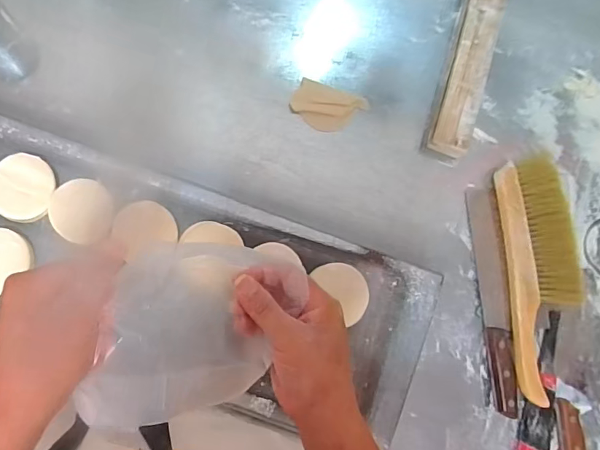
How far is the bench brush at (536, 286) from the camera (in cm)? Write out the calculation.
Opposite edges: (519, 160), (547, 408)
True size across the line of sight ~ 35.0 cm
Apparent size = sqrt((547 - 519)**2 + (408 - 160)**2) = 250 px
Focal length ~ 440 px
Depth = focal length * true size / apparent size = 440 * 35.0 / 250 = 61.6 cm
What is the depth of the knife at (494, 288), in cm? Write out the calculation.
Opposite edges: (479, 188), (510, 418)
True size across the line of sight ~ 32.9 cm
Apparent size = sqrt((510 - 479)**2 + (418 - 188)**2) = 232 px
Depth = focal length * true size / apparent size = 440 * 32.9 / 232 = 62.4 cm
